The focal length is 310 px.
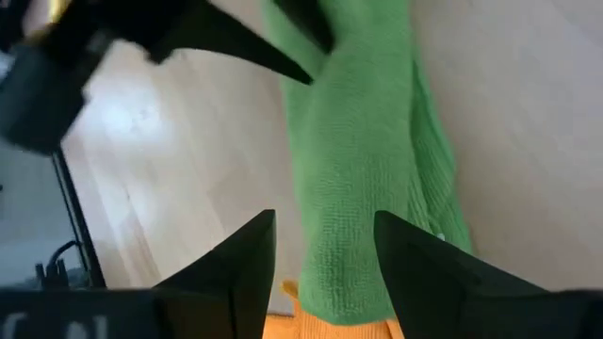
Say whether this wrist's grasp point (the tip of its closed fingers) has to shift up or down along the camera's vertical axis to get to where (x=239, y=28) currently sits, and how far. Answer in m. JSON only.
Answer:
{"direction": "up", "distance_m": 0.078}

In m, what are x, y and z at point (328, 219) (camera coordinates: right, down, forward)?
(0.013, 0.023, 0.143)

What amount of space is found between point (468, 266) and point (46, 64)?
5.05 inches

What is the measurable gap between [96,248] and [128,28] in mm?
315

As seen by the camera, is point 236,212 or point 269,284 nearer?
point 269,284

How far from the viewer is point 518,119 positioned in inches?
5.56

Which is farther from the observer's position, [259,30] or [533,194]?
[259,30]

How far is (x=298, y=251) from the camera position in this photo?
203 mm

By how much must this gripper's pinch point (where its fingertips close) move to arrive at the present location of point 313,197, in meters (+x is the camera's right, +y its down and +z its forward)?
(-0.004, -0.006, 0.040)

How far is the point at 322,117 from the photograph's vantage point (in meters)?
0.152

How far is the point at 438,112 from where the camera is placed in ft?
0.521

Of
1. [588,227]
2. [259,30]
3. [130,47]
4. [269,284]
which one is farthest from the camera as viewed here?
[130,47]

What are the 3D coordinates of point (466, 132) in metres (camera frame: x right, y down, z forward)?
(0.083, -0.019, 0.152)

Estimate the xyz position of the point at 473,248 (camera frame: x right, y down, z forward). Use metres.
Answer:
(0.086, 0.038, 0.151)

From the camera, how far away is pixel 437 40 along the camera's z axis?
0.159 meters

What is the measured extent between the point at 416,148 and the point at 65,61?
0.487 ft

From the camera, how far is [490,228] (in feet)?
0.483

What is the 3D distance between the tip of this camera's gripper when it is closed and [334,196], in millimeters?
36

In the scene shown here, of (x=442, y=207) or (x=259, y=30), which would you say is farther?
(x=259, y=30)

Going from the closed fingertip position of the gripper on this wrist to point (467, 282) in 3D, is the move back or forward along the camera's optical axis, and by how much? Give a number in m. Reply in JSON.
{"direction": "back", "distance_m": 0.052}

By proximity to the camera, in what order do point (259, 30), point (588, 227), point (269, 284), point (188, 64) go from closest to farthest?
1. point (269, 284)
2. point (588, 227)
3. point (259, 30)
4. point (188, 64)

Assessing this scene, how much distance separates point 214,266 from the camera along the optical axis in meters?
0.064

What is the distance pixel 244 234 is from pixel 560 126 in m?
0.144

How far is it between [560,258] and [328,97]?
0.127 meters

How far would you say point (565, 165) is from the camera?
0.133 meters

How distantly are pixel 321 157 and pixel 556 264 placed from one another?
0.115 metres

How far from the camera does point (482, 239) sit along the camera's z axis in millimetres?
149
